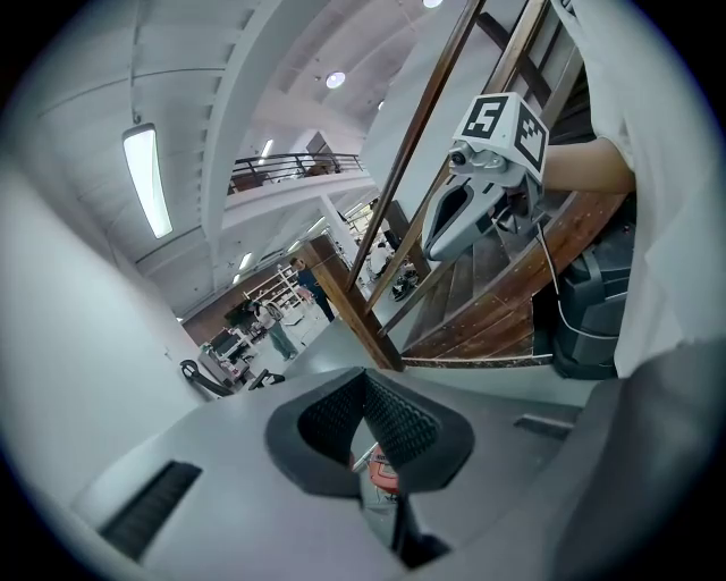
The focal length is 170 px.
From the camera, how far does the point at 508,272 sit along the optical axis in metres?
0.646

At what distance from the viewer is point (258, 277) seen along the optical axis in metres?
6.091

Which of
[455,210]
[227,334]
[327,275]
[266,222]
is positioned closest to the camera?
[455,210]

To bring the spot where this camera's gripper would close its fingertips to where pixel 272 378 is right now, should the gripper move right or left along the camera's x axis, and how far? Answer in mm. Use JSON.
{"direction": "left", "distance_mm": 913}

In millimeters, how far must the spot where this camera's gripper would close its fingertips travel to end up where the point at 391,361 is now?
1347

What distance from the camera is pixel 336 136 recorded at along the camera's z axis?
475.2 centimetres

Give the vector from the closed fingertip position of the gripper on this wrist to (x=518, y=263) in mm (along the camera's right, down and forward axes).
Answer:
(678, -159, 489)

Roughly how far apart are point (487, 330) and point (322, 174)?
5.174 meters

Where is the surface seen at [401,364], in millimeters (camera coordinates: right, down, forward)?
(327, 669, 1391)

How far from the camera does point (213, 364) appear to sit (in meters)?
1.840

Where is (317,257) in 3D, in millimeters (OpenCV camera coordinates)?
(-283, -188, 1021)

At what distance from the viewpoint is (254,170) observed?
2813 millimetres

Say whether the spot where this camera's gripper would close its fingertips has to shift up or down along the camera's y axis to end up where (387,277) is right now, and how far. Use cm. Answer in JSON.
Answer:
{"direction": "up", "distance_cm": 10.9}

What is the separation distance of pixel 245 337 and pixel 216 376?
3090 mm

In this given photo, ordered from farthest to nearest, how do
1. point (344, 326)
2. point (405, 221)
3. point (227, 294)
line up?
point (227, 294) > point (344, 326) > point (405, 221)

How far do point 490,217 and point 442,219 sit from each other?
0.197 feet

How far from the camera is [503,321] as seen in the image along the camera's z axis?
2.549ft

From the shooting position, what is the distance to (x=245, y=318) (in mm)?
5181

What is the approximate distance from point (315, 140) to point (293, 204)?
140.83 inches

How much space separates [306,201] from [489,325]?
3835mm

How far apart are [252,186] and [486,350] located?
430.4cm

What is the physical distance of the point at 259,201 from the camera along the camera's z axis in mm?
2551

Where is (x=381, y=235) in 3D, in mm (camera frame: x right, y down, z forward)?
(537, -1520, 4837)

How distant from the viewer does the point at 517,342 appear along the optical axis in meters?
0.778

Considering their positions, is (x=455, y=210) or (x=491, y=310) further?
(x=491, y=310)

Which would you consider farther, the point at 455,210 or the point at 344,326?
the point at 344,326

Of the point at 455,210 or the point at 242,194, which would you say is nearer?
the point at 455,210
